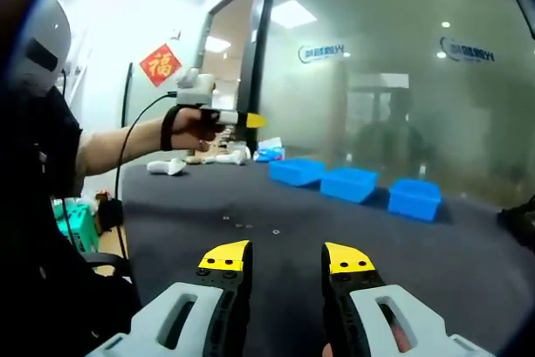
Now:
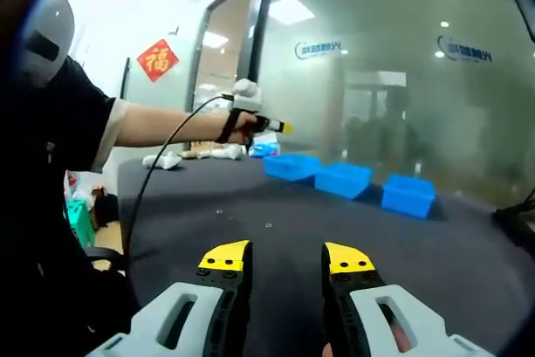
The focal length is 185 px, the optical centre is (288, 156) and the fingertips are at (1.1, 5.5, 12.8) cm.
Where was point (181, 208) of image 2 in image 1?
[185, 213]
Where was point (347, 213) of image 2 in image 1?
[354, 217]
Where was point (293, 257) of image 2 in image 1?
[296, 259]
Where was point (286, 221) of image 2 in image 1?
[292, 226]
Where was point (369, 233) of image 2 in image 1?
[376, 237]
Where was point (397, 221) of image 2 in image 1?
[403, 224]
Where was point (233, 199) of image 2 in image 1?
[238, 204]
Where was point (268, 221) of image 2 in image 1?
[275, 226]
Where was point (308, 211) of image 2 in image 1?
[314, 216]
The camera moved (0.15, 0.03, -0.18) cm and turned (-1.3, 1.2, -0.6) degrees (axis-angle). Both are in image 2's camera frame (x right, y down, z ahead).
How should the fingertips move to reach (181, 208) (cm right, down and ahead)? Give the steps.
In image 1: (185, 213)
Lens distortion: too large to triangulate
Depth: about 27.6 cm
Right of the camera: about -18.8 cm
Down from the camera: about 9.0 cm
Offset = (right, down, depth) - fingertips = (-18.8, 9.0, 27.6) - (1.1, 5.5, 12.8) = (-19.9, 3.5, 14.8) cm
Is that point where the fingertips would close? no
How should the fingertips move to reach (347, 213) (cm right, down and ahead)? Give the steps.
In image 1: (354, 217)
Lens distortion: small
Without the rotation = (354, 217) rotated by (1.3, -1.2, 0.6) degrees = (349, 213)
Disparity in x = 349 - 347 = 2 px, too small to triangulate
Depth: about 32.9 cm
Right of the camera: about 11.3 cm
Down from the camera: about 10.8 cm
Offset = (right, down, depth) - fingertips = (11.3, 10.8, 32.9) - (1.1, 5.5, 12.8) = (10.2, 5.3, 20.1) cm
Is that point where the fingertips would close? no
